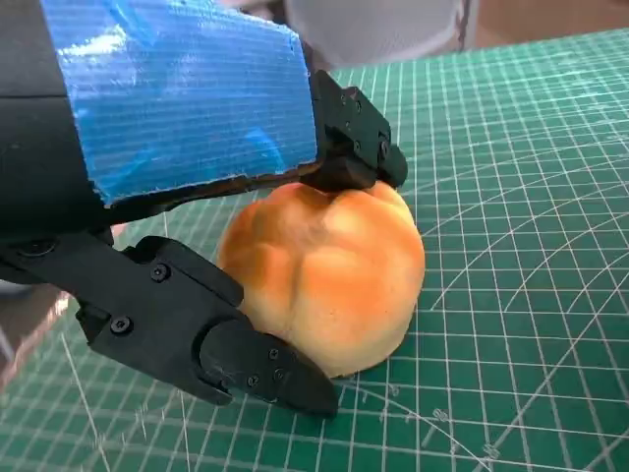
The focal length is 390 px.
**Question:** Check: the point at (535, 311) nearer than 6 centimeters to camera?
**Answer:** Nope

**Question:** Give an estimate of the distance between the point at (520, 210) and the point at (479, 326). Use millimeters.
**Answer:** About 62 millimeters

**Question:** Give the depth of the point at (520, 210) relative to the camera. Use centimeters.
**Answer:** About 16.3 centimeters

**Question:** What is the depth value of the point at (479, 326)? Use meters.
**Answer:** About 0.130 meters

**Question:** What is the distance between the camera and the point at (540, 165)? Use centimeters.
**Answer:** About 18.0 centimeters

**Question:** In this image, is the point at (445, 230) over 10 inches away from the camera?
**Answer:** Nope

